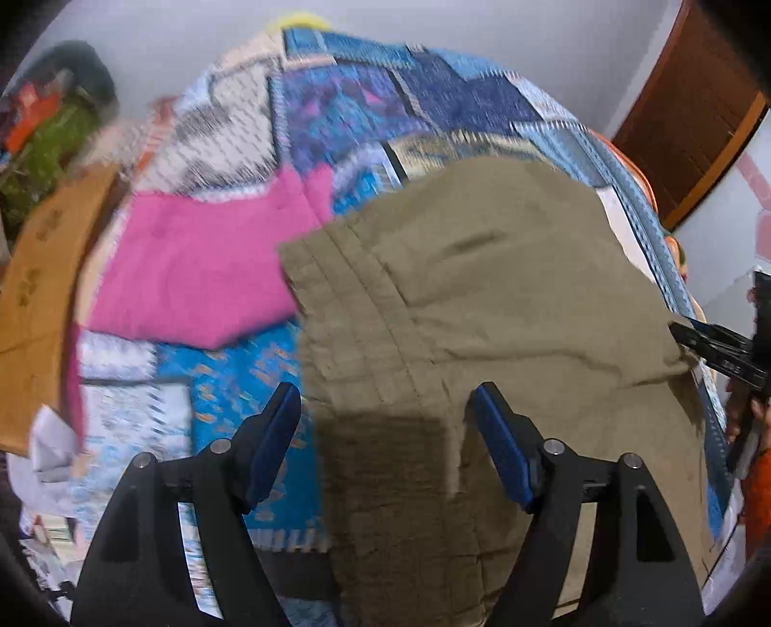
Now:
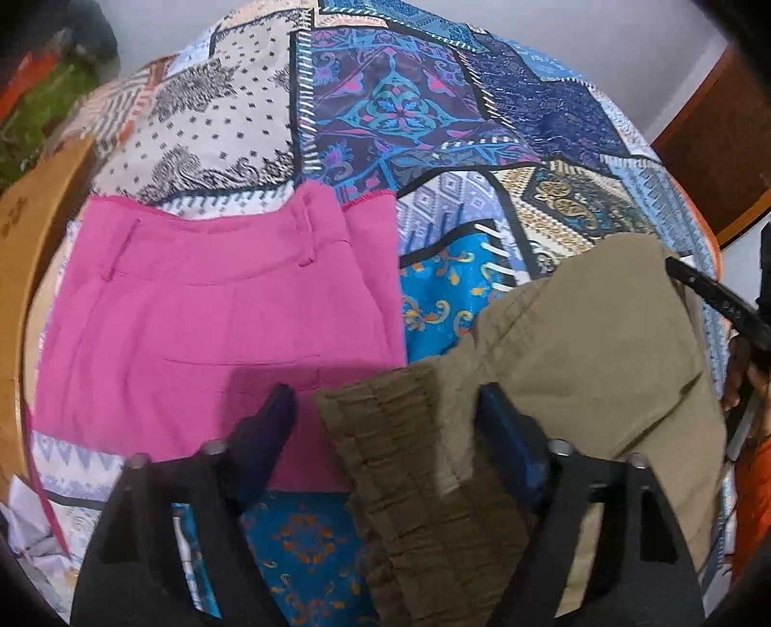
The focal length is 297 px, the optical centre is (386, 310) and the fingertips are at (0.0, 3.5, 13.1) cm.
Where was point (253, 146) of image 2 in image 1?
[248, 156]
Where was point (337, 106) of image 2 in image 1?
[302, 125]
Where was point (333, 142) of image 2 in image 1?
[300, 148]
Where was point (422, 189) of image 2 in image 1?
[347, 160]
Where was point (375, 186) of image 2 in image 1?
[323, 165]
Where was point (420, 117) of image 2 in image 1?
[360, 124]
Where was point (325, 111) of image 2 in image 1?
[295, 130]
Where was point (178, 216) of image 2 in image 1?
[202, 202]
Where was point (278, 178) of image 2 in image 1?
[267, 177]
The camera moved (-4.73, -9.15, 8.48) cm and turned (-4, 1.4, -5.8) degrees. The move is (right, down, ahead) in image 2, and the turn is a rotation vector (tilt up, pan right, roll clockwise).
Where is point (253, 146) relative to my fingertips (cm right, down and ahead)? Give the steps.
Match in image 1: (248, 156)
Lens distortion: too large to triangulate
Depth by eye ≈ 19.8 cm
Right of the camera ≈ -11.0 cm
Down from the camera ≈ -13.5 cm
Offset = (right, down, depth) - fingertips = (-11.0, -13.5, 19.8) - (0.0, 3.5, 13.1) = (-11.0, -17.0, 6.7) cm
Would the fingertips close on that exact spot? no
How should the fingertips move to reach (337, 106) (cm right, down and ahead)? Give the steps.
Match in image 1: (302, 125)
Lens distortion: too large to triangulate
Depth by eye ≈ 22.1 cm
Right of the camera ≈ -4.5 cm
Down from the camera ≈ -18.6 cm
Offset = (right, down, depth) - fingertips = (-4.5, -18.6, 22.1) - (0.0, 3.5, 13.1) = (-4.5, -22.1, 9.0) cm
Would the fingertips close on that exact spot? no
